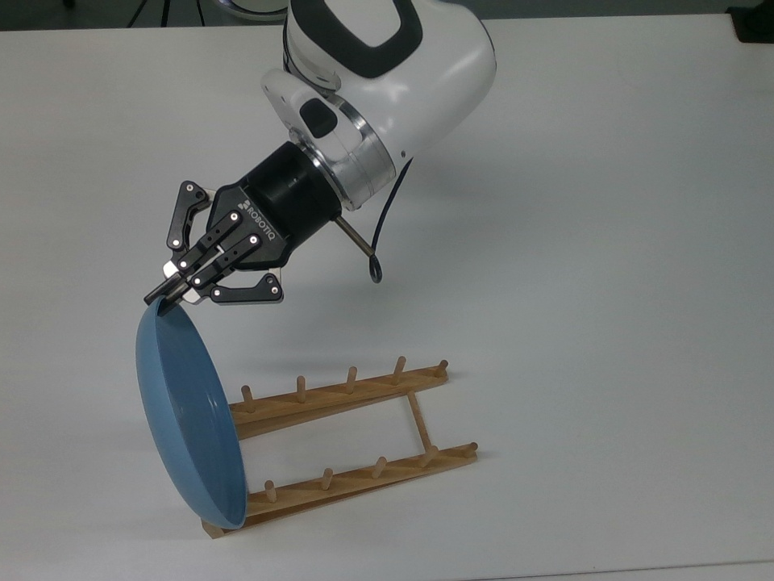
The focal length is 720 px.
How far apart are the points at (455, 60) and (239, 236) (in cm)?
22.5
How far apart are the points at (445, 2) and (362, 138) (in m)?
0.141
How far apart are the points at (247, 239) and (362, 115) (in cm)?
13.5
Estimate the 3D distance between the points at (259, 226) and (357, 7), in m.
0.188
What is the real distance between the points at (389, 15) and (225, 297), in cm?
25.7
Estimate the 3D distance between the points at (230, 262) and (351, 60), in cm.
18.8
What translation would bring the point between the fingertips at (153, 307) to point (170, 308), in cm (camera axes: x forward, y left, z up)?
-0.7, -1.5, 0.0
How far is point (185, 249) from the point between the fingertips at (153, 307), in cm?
5.5
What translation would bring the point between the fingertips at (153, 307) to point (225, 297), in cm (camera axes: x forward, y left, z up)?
-1.0, -6.1, 0.9
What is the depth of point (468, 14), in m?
0.589
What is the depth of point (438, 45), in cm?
57.9
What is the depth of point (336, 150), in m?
0.563
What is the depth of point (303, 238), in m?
0.597
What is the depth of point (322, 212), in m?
0.586
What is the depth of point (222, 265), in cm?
58.3
